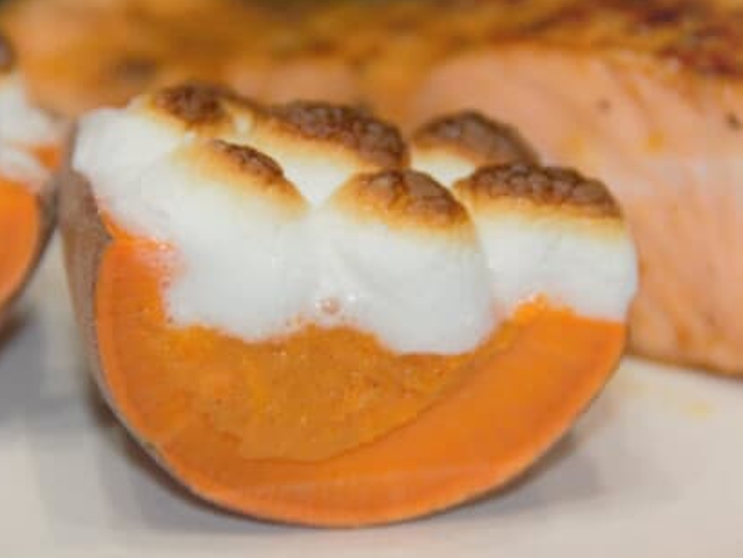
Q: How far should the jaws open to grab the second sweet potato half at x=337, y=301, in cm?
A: 5.6 cm
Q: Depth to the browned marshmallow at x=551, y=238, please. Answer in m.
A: 0.251 m
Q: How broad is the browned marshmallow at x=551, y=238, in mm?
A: 16 mm
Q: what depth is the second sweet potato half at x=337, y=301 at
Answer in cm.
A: 24.8 cm
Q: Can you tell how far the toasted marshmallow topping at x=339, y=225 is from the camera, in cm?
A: 24.7 cm
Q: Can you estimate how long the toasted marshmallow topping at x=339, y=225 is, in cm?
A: 5.7 cm
